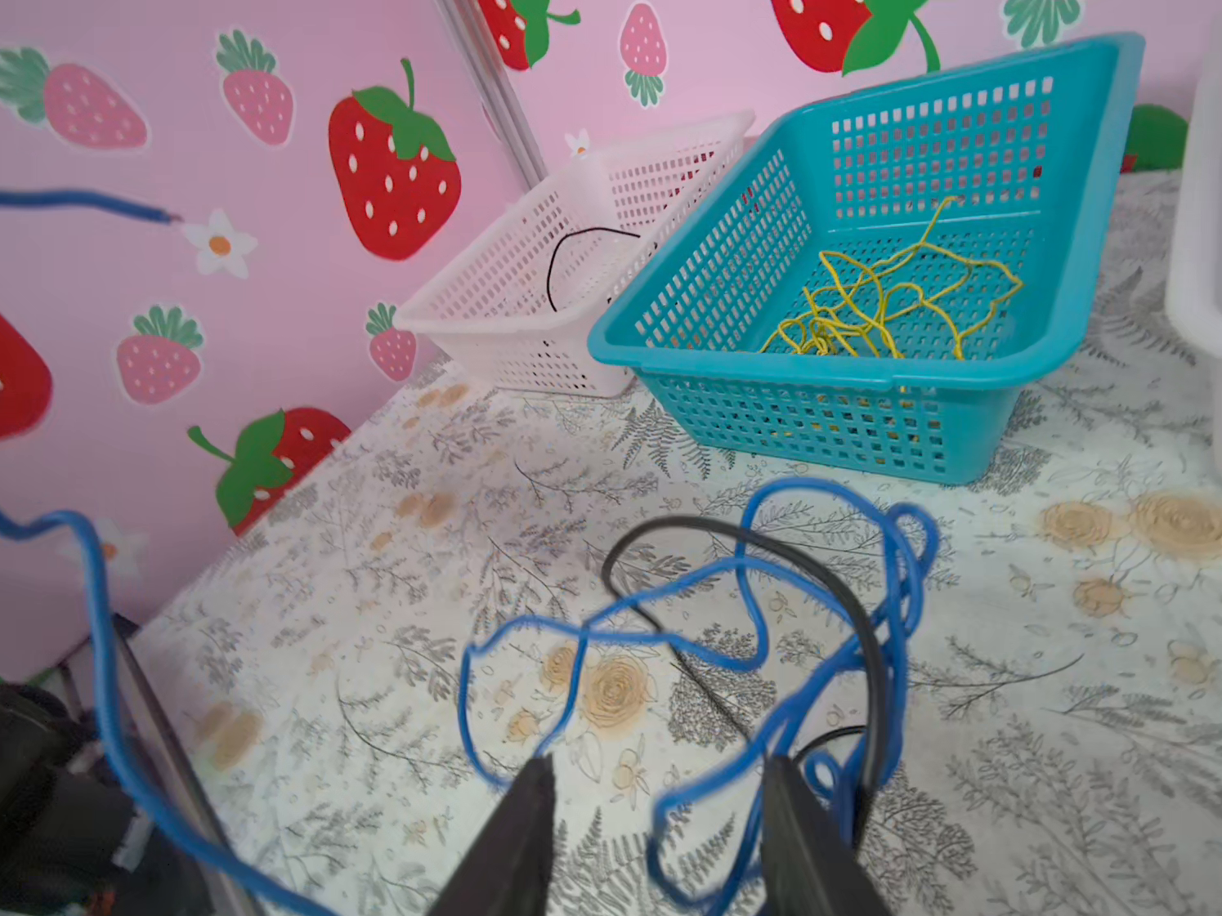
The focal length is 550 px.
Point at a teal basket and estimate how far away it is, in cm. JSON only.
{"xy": [1004, 134], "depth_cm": 42.9}
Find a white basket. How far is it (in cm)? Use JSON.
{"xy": [633, 189], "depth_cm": 68.0}
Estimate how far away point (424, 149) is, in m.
0.72
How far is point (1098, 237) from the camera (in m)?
0.24
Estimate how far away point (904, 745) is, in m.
0.24
